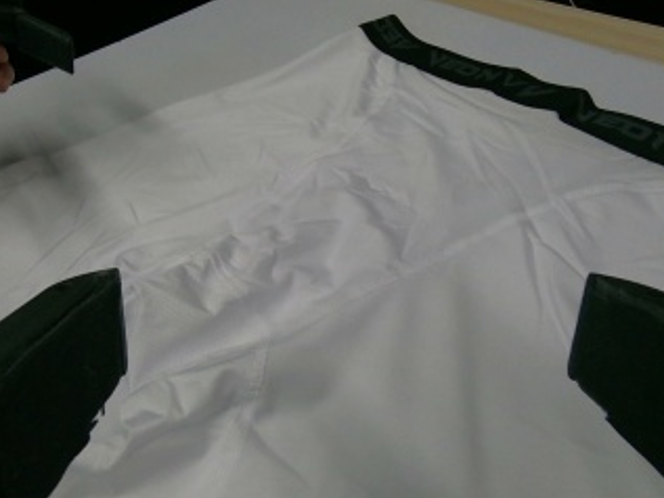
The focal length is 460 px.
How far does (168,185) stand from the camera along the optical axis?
1.000 ft

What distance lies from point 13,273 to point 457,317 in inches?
10.18

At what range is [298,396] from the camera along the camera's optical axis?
0.193 metres

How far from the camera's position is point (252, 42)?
437mm

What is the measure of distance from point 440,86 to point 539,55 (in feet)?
0.286

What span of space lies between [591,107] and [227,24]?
1.181ft

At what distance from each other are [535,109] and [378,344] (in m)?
0.200

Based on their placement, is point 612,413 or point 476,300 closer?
point 612,413

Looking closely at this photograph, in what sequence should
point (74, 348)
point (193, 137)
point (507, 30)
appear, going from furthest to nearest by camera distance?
point (507, 30) > point (193, 137) > point (74, 348)

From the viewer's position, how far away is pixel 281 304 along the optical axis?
0.741 feet

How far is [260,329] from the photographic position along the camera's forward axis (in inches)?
8.40

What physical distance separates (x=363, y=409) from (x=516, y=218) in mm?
131

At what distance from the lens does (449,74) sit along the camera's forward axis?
0.348 m

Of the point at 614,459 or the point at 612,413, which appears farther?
the point at 614,459

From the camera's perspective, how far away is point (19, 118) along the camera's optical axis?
15.60 inches

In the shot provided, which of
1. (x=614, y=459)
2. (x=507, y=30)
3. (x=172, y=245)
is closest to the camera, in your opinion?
(x=614, y=459)

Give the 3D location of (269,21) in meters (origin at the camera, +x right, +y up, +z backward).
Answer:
(-0.065, 0.234, -0.465)

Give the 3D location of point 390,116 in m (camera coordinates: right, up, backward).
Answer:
(0.041, 0.093, -0.323)

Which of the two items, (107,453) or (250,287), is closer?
(107,453)

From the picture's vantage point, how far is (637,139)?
27.5cm

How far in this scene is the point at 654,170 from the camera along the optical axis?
26.0 cm

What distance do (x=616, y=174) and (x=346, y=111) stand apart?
174 mm

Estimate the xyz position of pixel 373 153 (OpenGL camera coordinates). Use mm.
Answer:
(26, 62, -297)
